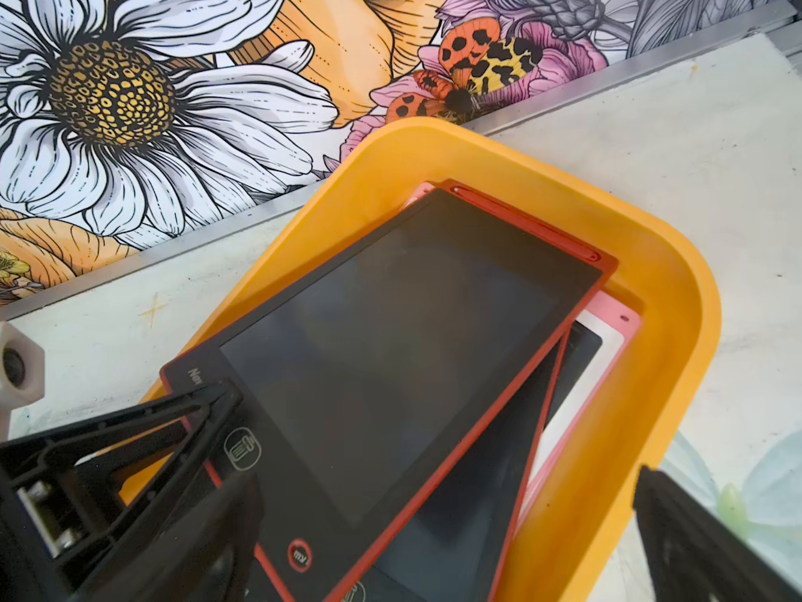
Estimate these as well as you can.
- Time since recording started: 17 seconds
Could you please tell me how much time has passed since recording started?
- 17 seconds have passed since recording started.
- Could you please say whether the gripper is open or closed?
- It is open.
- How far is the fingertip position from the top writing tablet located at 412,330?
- The top writing tablet located at 412,330 lies roughly 12.8 centimeters from the fingertips.
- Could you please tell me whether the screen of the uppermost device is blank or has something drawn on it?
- The screen of the uppermost device is blank.
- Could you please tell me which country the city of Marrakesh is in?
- Marrakesh is in Morocco.
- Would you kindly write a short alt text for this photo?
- A robot gripper reaches toward red-edged writing tablets stacked in a yellow-orange tray, beside a floral print with a large white daisy.
